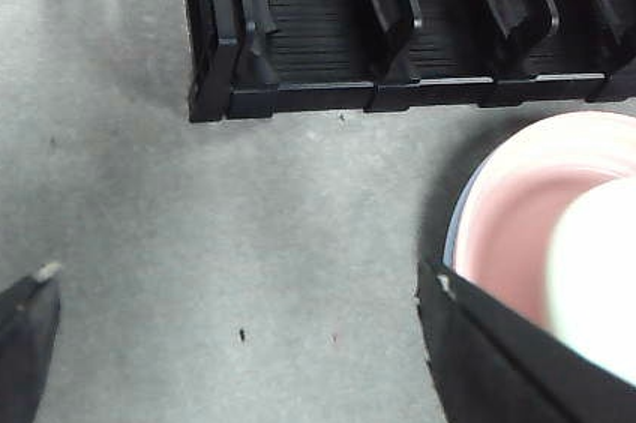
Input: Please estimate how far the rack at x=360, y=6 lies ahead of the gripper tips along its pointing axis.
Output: 266 mm
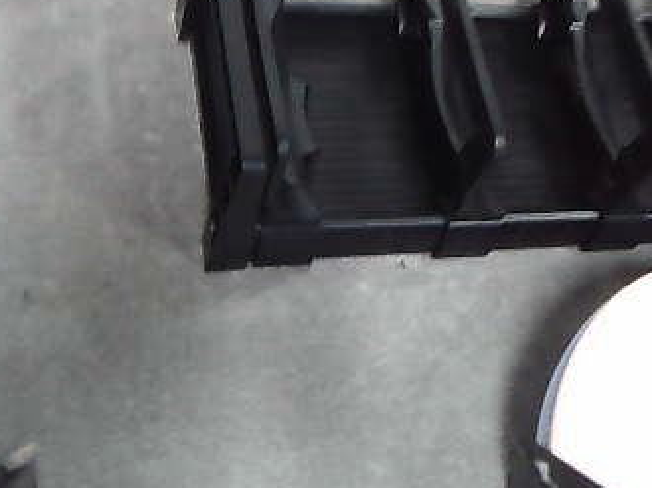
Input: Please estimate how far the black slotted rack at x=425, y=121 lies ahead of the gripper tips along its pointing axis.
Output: 270 mm
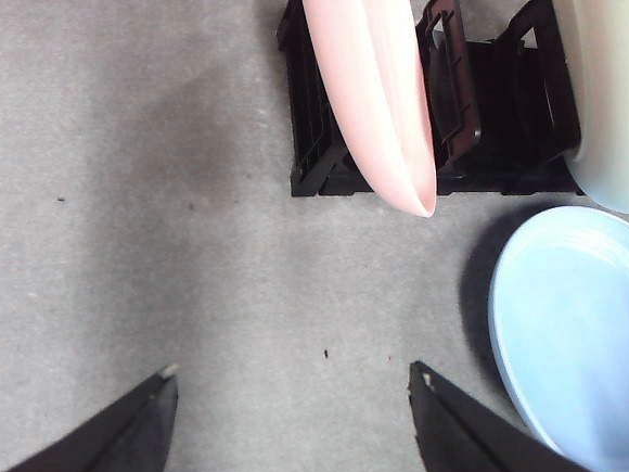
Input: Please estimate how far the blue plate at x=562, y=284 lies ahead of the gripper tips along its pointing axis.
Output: 226 mm
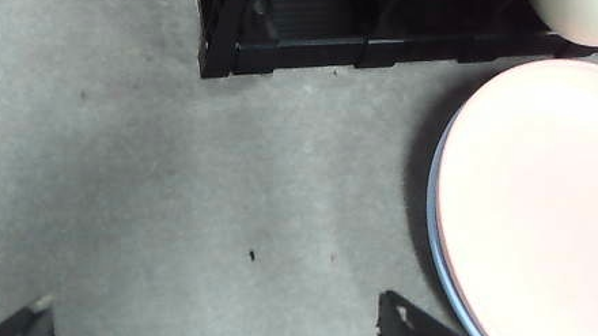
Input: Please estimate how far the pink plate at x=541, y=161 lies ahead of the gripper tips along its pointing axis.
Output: 237 mm
